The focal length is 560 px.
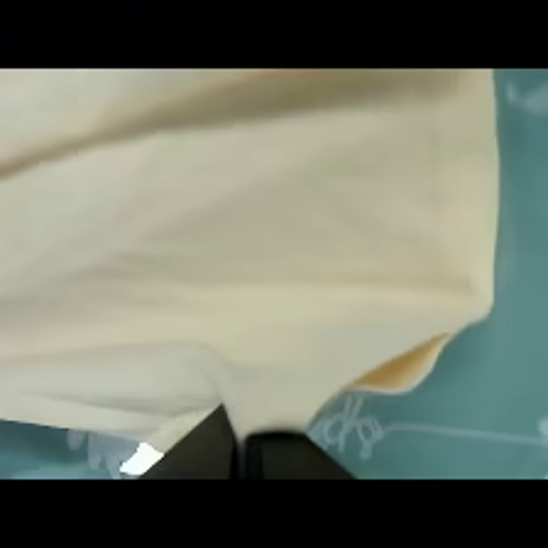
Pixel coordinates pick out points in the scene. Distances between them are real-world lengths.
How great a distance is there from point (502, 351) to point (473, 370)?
0.014 m

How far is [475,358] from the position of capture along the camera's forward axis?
0.229 m

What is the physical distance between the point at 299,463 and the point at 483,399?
126 mm

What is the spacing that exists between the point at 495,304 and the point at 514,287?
1.0 cm

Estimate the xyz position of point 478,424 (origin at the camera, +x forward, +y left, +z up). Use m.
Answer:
(0.235, -0.100, -0.050)

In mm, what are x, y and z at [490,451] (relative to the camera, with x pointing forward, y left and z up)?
(235, -106, -61)

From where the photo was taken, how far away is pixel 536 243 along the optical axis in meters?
0.204

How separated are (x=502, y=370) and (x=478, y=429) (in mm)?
29

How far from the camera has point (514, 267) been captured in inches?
8.36

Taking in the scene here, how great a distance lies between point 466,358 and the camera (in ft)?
0.758

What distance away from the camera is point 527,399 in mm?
223

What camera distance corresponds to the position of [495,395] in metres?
0.229

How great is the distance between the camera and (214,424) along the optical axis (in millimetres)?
167

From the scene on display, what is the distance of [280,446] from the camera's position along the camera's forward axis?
0.151 meters

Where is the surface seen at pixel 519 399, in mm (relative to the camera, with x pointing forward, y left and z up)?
(224, -112, -38)

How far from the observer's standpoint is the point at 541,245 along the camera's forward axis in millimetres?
204
